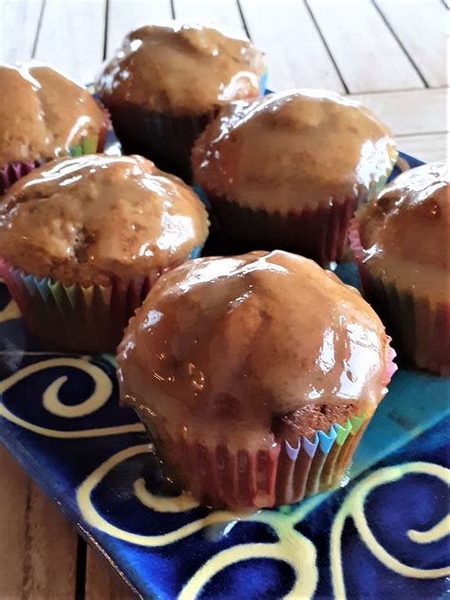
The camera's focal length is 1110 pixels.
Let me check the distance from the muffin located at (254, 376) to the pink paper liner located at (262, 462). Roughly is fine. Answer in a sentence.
The Euclidean distance from the muffin located at (254, 376) to the pink paper liner located at (262, 462) measures 1 inch.
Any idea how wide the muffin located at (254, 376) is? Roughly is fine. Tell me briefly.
In reality, the muffin located at (254, 376) is 3 inches wide.
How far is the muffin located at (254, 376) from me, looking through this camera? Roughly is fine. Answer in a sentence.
Relative to the camera, the muffin located at (254, 376) sits at a depth of 12 inches.
